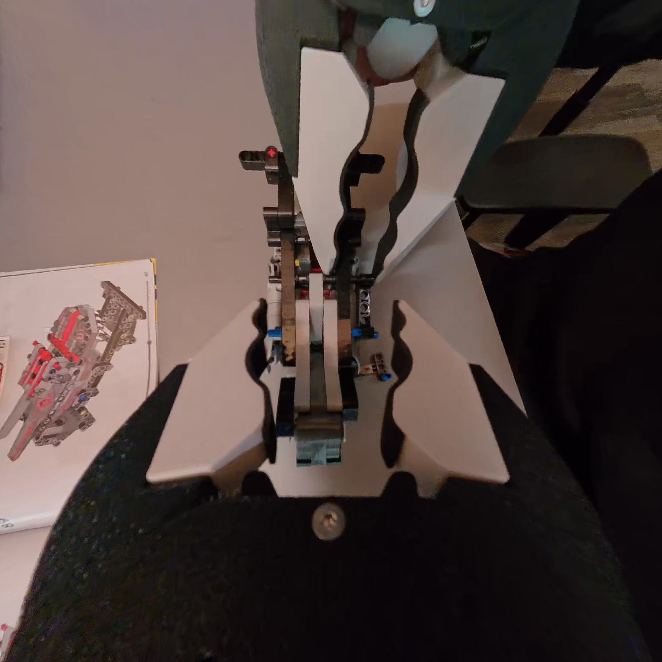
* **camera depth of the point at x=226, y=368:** 9.0 cm
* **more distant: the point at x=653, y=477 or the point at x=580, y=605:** the point at x=653, y=477
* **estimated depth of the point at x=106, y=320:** 22.2 cm
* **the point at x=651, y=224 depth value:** 20.1 cm
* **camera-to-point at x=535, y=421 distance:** 23.5 cm
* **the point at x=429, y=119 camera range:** 10.1 cm
